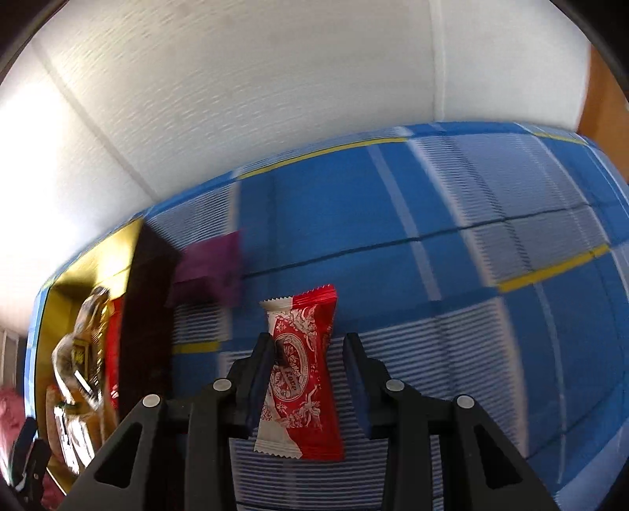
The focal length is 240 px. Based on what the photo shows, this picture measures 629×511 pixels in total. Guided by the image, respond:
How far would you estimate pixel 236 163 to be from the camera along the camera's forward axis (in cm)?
26.0

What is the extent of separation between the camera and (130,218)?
28.9 centimetres

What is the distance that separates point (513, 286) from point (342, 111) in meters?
0.23

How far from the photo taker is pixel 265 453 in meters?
0.10

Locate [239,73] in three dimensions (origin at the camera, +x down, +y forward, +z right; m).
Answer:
(-0.193, 0.165, -0.068)

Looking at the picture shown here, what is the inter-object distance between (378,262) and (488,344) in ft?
0.27

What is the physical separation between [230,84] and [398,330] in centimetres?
25.6

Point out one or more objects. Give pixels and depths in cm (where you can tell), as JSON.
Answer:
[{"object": "purple packet", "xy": [214, 267], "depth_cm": 14.0}, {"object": "blue checked cloth", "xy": [472, 275], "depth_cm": 11.8}, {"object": "tin", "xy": [98, 267]}]

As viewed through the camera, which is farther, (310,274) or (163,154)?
(163,154)

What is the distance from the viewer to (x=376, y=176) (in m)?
0.17

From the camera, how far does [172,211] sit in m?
0.22

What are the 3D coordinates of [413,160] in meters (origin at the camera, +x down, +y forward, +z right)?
(-0.092, 0.168, 0.084)

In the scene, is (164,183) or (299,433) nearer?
(299,433)

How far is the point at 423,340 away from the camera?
0.368 feet

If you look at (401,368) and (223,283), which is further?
(223,283)

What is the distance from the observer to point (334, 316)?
0.430 ft

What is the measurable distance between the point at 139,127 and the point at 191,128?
0.07 meters

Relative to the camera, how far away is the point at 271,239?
16.7cm
